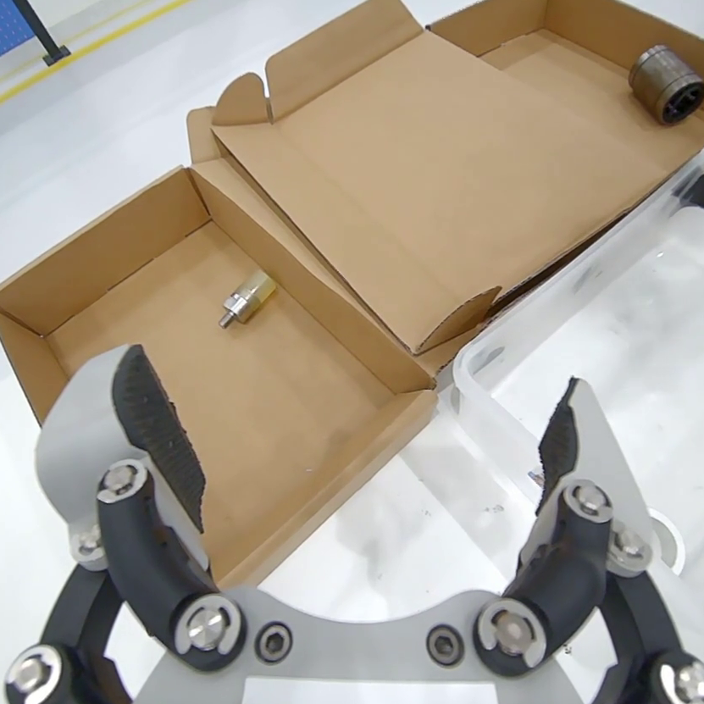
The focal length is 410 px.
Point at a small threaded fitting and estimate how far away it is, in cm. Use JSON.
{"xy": [247, 301], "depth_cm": 35.4}
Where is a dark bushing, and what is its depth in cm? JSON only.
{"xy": [668, 85], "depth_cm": 39.6}
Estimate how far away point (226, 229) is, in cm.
41.2
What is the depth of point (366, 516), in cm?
28.6
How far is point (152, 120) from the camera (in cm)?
166.9
